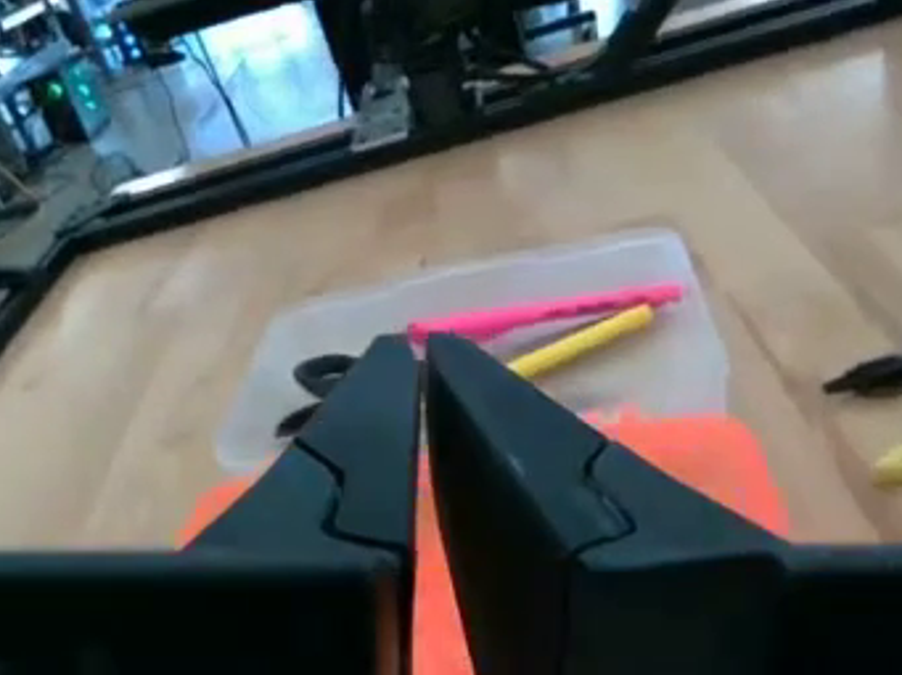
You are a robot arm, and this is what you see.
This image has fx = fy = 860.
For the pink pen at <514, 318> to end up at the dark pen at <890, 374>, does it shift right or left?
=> Right
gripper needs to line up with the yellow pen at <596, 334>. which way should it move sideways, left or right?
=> Right
